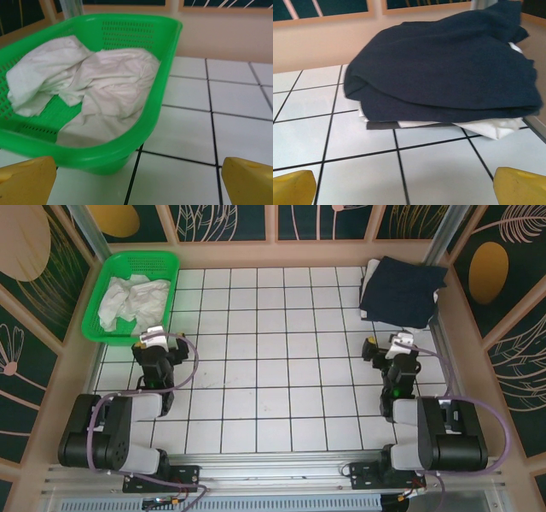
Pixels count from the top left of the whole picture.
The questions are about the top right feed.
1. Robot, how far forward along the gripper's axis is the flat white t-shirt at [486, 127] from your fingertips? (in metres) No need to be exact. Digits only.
0.12
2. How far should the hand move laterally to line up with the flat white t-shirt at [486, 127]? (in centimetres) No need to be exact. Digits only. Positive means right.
+10
